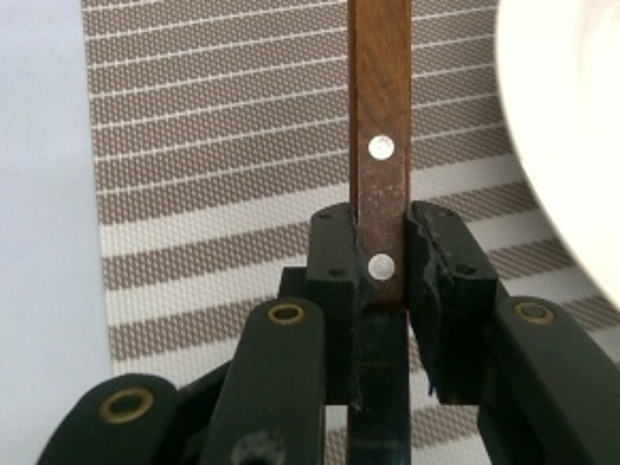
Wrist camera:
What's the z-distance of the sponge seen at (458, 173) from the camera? Not in view.
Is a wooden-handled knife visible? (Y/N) Y.
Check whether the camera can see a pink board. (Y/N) N.
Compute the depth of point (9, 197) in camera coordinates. 166 mm.
